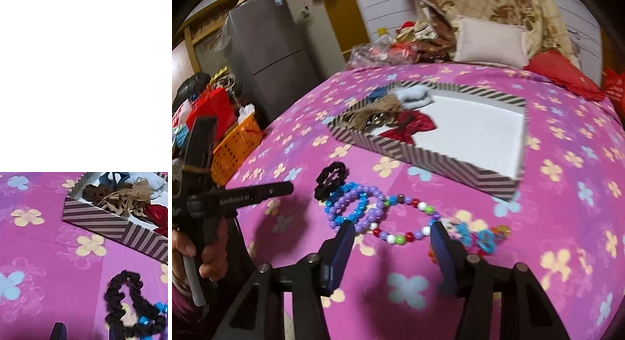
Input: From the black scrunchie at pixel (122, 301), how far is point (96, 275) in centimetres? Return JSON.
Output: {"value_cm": 3.8}
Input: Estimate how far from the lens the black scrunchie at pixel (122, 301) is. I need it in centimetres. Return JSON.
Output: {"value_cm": 18.1}
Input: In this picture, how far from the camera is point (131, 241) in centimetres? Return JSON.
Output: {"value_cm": 22.0}
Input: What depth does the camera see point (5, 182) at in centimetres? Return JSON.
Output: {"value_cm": 27.5}
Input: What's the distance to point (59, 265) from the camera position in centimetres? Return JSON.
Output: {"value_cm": 19.4}
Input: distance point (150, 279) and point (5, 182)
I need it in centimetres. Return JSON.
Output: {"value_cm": 26.3}
